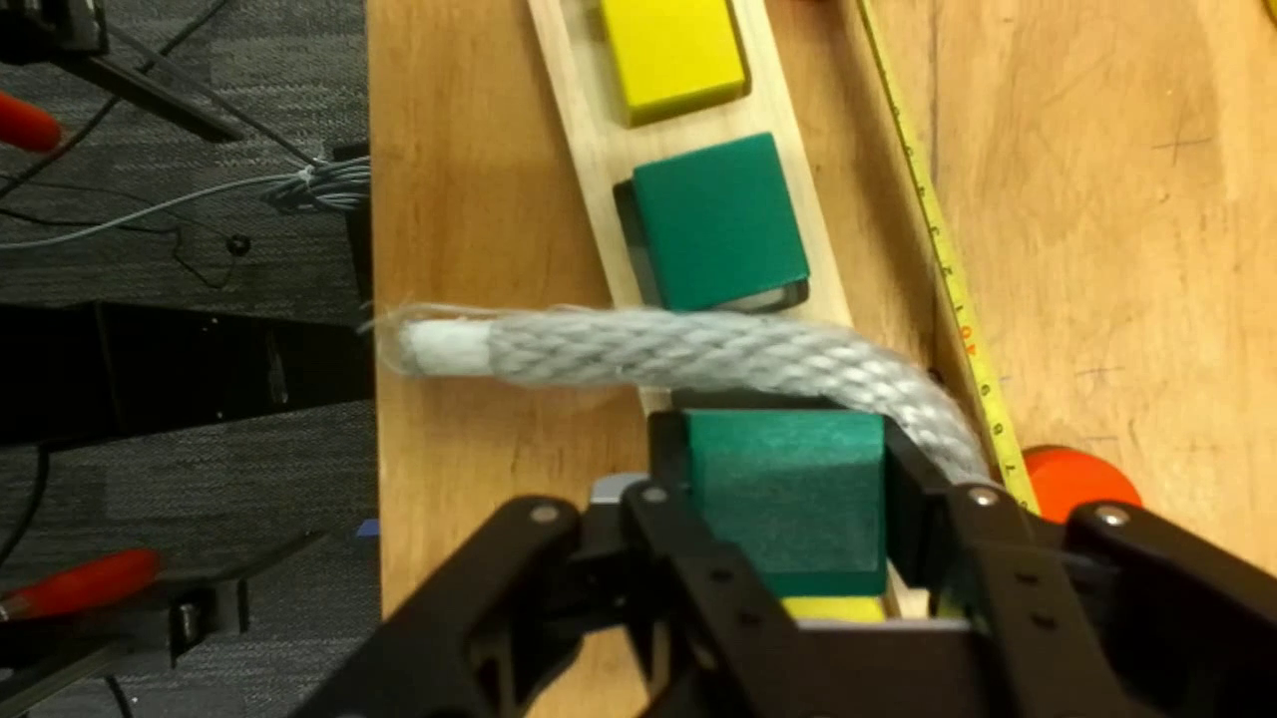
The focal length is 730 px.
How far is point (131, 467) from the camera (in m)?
1.084
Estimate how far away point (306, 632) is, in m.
1.093
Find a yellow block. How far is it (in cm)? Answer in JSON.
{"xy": [671, 36], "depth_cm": 16.5}
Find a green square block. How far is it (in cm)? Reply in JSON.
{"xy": [786, 465], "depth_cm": 14.4}
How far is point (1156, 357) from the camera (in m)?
0.190
